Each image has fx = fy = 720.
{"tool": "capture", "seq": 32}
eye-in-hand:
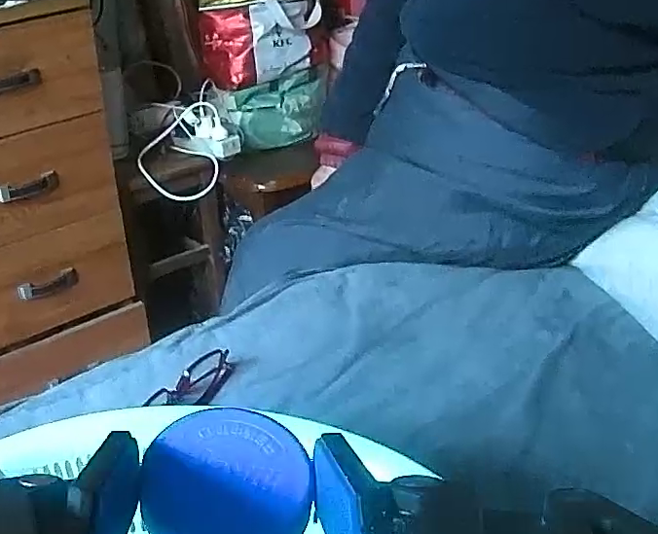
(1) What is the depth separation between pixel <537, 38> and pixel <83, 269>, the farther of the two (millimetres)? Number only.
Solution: 595
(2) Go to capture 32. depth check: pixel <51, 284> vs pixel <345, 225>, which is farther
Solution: pixel <51, 284>
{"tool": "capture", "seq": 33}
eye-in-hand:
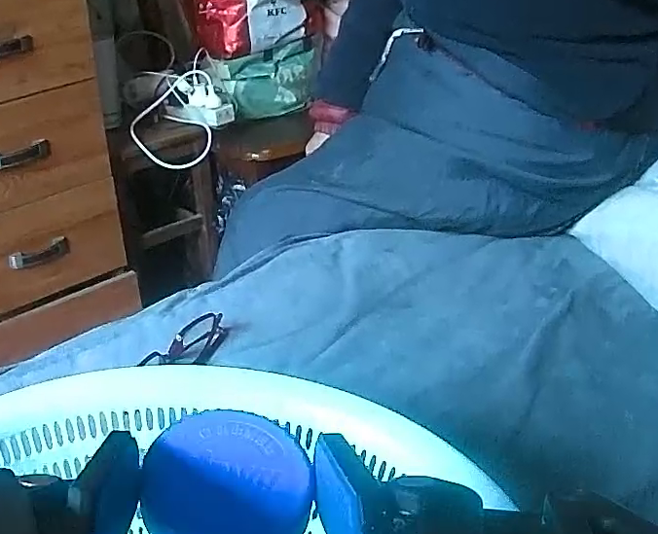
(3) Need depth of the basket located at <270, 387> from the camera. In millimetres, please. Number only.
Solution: 424
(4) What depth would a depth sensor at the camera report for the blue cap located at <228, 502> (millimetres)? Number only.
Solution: 120
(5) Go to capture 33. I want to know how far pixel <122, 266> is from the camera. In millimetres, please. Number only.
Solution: 1365
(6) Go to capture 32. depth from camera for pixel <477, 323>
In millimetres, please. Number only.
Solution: 748
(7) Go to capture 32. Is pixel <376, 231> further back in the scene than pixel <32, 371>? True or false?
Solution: false
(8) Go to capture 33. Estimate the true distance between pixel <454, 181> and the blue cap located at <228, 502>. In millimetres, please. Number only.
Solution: 718
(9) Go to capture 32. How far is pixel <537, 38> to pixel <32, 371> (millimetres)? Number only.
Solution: 1046
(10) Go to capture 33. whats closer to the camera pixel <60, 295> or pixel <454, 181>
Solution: pixel <454, 181>
